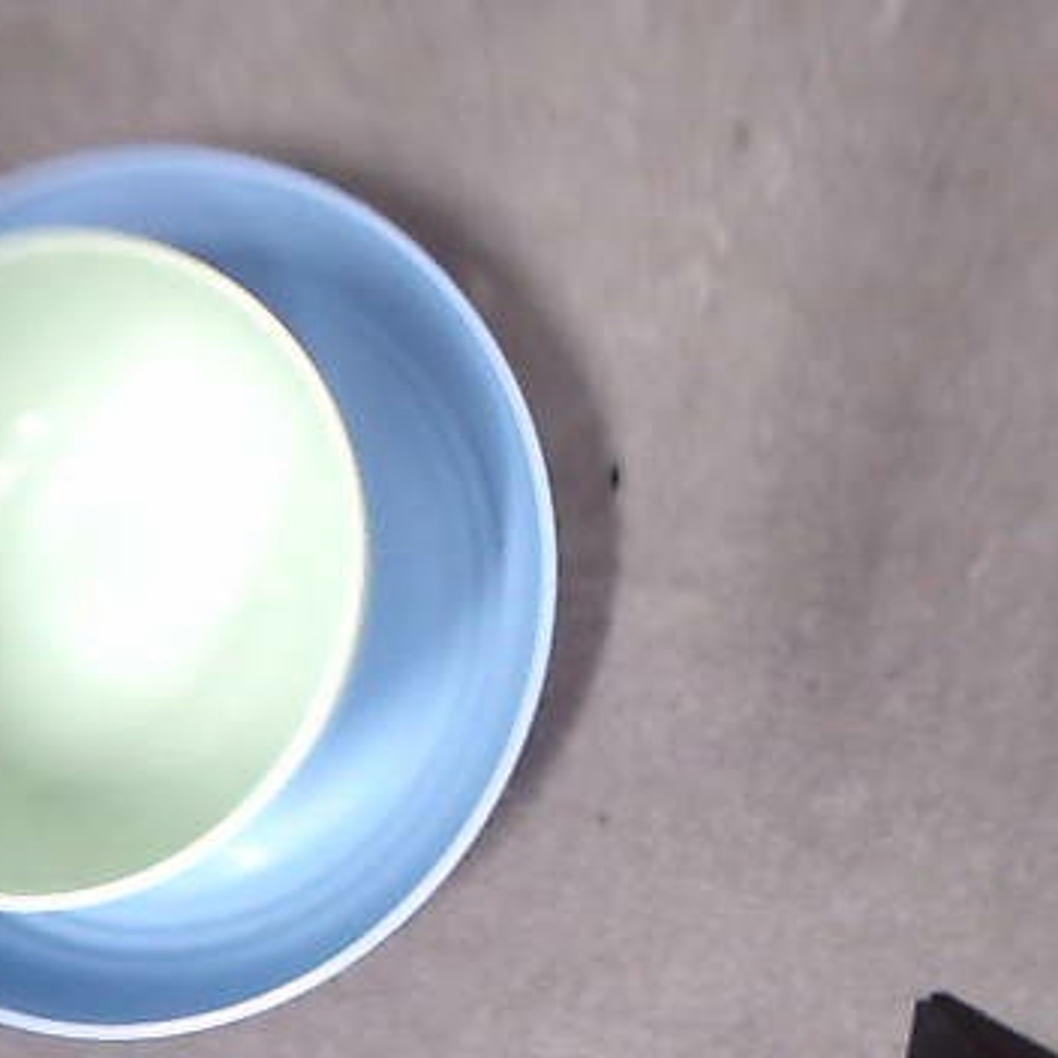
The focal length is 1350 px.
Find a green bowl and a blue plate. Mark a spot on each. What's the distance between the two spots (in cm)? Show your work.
Green bowl: at (49, 569), depth ≈ 32.9 cm
Blue plate: at (398, 788), depth ≈ 30.3 cm
Gap in the image plane ≈ 9.9 cm
Depth gap = 32.9 - 30.3 = 2.6 cm
Straight-line distance = √(gap in the image plane² + depth gap²) = √(9.9² + 2.6²) = 10.2 cm
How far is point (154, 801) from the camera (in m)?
0.29
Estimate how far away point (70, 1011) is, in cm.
29.6
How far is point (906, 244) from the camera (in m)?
0.29
